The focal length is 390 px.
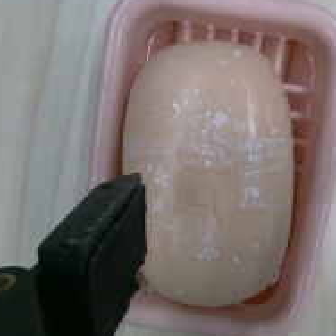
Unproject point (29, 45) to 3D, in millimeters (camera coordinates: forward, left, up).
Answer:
(172, 56, 50)

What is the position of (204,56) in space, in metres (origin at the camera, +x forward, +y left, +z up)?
(0.120, -0.012, 0.034)

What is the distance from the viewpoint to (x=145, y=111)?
0.123 m

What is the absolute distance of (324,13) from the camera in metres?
0.119

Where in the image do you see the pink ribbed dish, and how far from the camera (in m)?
[333, 76], 0.120 m

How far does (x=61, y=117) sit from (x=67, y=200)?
0.118ft

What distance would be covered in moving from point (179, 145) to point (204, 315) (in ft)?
0.213

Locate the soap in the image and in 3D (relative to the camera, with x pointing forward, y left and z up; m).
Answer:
[209,170], at (0.118, -0.013, -0.001)

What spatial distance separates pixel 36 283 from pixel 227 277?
2.69 inches

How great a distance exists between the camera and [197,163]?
0.119 metres

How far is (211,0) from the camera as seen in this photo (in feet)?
0.419

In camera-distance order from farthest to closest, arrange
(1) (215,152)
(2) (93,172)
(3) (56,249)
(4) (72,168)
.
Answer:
(4) (72,168) > (2) (93,172) > (1) (215,152) > (3) (56,249)

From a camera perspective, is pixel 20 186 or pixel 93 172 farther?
pixel 20 186

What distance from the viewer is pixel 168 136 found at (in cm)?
12.0

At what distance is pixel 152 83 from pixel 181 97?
0.011 meters

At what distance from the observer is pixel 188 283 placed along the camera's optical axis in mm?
126

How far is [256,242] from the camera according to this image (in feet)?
0.392

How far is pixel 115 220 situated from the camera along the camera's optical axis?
8.1cm

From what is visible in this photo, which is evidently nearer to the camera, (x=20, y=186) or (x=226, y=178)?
(x=226, y=178)
